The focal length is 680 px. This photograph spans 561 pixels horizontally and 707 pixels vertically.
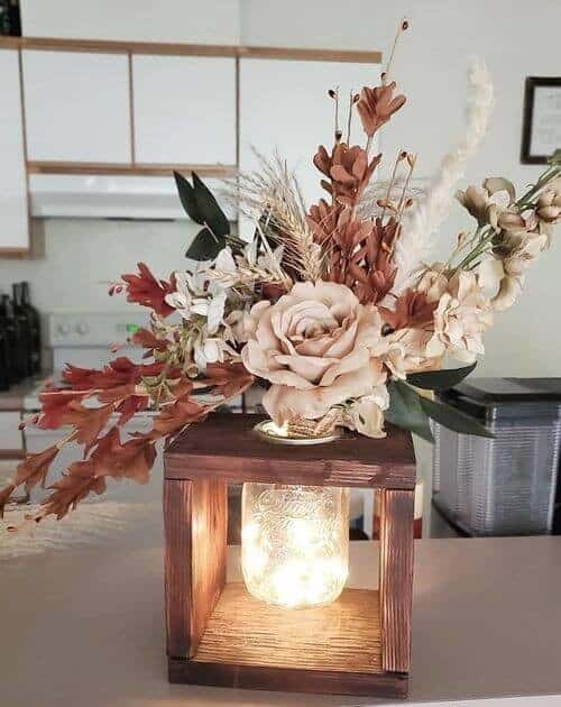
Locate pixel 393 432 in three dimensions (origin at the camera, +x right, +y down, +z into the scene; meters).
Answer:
(0.11, 0.08, 0.69)

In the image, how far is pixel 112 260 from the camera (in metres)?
3.05

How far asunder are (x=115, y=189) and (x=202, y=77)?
1.77 ft

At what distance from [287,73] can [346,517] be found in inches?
90.8

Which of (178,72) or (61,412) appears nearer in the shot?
(61,412)

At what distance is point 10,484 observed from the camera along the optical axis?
652mm

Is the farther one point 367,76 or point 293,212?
point 367,76

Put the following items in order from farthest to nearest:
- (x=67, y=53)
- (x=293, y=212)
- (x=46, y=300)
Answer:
(x=46, y=300) > (x=67, y=53) > (x=293, y=212)

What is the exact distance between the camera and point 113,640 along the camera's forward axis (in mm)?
728

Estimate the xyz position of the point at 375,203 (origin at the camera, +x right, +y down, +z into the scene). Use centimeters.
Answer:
(9, -14, 63)

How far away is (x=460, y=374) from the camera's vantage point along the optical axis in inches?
25.9

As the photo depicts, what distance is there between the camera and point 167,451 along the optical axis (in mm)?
625

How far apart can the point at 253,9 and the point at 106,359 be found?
1.62 metres

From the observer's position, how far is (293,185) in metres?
0.63

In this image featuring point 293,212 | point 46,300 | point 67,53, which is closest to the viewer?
point 293,212

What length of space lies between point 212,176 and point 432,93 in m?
1.09

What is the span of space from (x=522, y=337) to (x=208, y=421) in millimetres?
2720

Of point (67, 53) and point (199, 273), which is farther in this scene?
point (67, 53)

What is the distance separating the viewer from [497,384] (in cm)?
105

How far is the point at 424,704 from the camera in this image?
0.63 metres

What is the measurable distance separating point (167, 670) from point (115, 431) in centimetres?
24

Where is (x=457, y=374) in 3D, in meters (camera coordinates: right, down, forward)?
(0.17, 0.02, 0.66)

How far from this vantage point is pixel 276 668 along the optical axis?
650 millimetres
